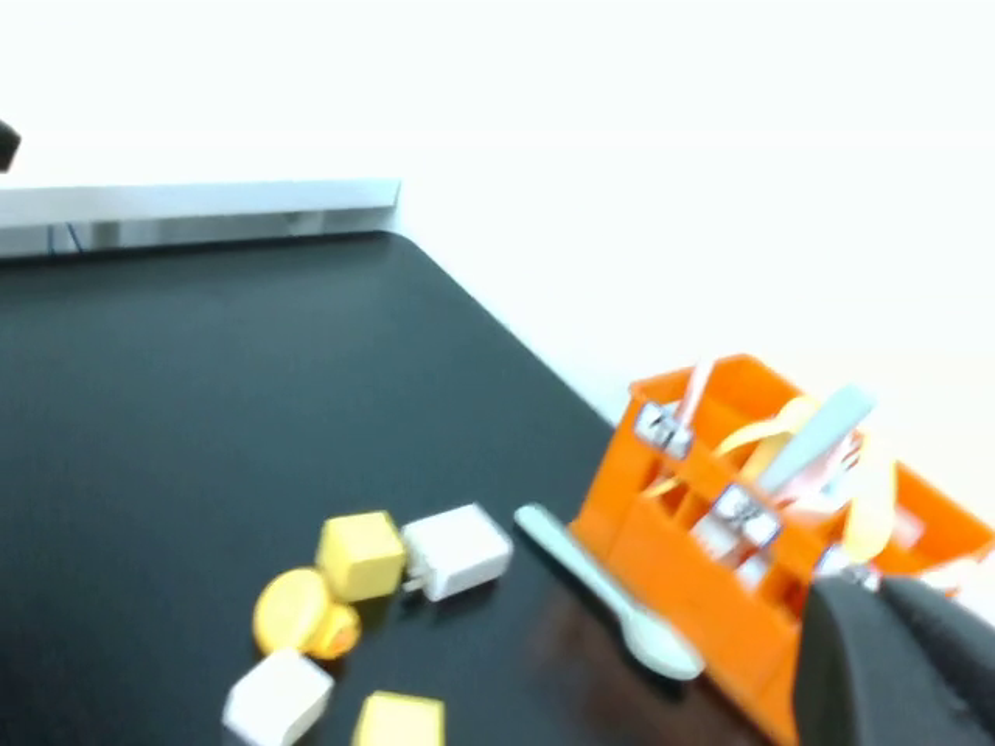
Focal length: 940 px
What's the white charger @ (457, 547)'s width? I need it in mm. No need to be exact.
65 millimeters.
